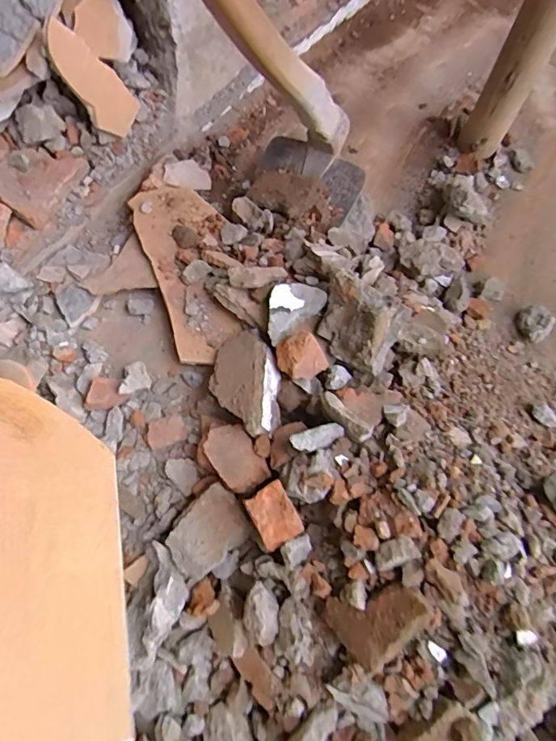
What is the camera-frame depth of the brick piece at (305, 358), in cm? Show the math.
Opposite edges: (288, 336), (311, 379)
Actual size across the line of sight: about 5.8 cm
Size in pixels = sqrt((311 - 288)^2 + (379 - 336)^2) = 49 px
Focal length: about 460 px
Distance = focal length * actual size / size in pixels = 460 * 5.8 / 49 = 54.4 cm
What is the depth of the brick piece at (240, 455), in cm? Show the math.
Opposite edges: (212, 428), (255, 489)
Actual size across the line of sight: about 8.9 cm
Size in pixels = sqrt((255 - 212)^2 + (489 - 428)^2) = 75 px
Distance = focal length * actual size / size in pixels = 460 * 8.9 / 75 = 54.6 cm
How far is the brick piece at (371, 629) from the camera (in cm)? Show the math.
Opposite edges: (350, 656), (421, 595)
Actual size across the line of sight: about 8.7 cm
Size in pixels = sqrt((421 - 350)^2 + (656 - 595)^2) = 94 px
Distance = focal length * actual size / size in pixels = 460 * 8.7 / 94 = 42.6 cm
